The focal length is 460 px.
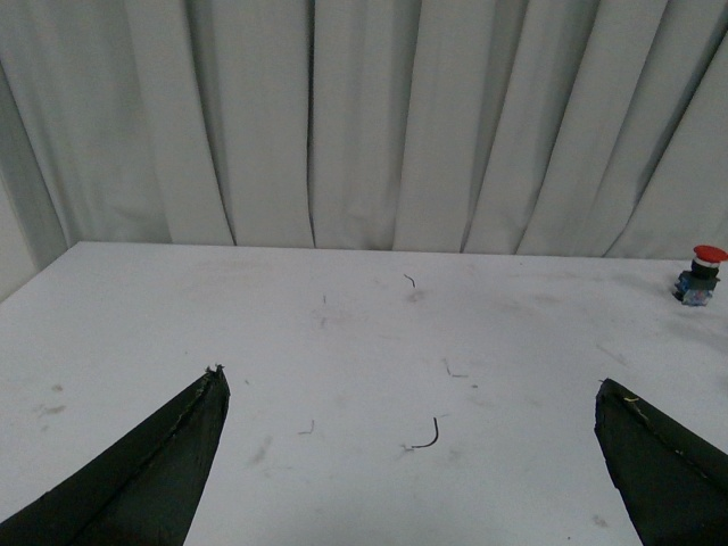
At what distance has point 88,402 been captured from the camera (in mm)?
429

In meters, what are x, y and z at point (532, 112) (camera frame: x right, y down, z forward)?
(0.214, -0.213, 0.573)

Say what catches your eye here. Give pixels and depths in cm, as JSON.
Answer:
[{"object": "small curled dark scrap", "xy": [437, 433], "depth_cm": 41.2}]

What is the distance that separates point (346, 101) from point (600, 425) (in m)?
0.532

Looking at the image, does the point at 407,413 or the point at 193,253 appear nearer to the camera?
the point at 407,413

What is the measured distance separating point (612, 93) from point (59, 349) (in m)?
0.704

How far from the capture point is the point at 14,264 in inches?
23.29

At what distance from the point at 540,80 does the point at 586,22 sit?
7.6 centimetres

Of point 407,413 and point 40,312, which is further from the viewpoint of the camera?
point 40,312

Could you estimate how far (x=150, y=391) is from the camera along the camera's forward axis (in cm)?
44.3

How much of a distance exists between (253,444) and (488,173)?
1.486 ft

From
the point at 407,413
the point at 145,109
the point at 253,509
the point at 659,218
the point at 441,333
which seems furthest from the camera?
the point at 659,218

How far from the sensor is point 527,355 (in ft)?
1.686

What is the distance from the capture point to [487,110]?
0.577m

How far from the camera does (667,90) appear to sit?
1.813 ft

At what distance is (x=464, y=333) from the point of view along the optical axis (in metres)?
0.542

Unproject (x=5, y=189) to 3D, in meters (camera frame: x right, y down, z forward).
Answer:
(-0.458, -0.115, 0.571)

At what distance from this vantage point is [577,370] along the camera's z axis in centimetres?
49.5
